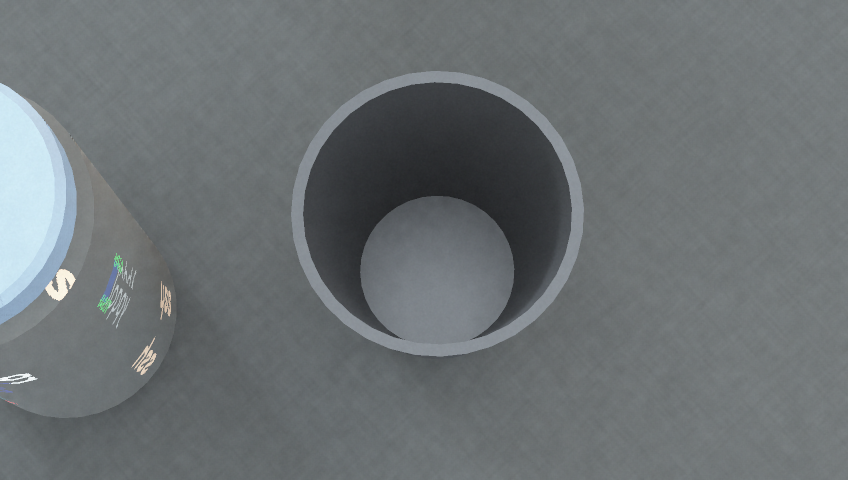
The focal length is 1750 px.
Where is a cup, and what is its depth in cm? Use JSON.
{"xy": [437, 213], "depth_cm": 51.8}
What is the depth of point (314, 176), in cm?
44.5
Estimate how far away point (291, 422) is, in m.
0.509
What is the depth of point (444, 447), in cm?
50.7
